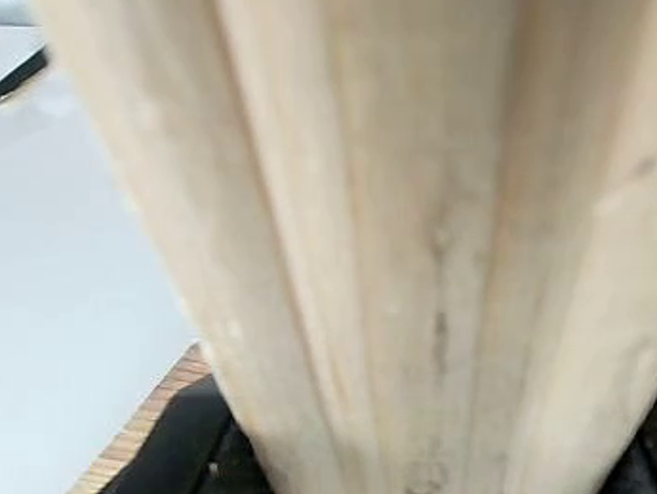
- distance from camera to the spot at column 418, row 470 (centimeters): 6.0
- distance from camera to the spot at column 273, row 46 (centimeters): 3.9
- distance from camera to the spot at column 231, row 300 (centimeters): 5.4
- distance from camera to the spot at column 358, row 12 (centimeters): 3.6
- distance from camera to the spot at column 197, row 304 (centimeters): 5.6
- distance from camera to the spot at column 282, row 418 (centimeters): 6.2
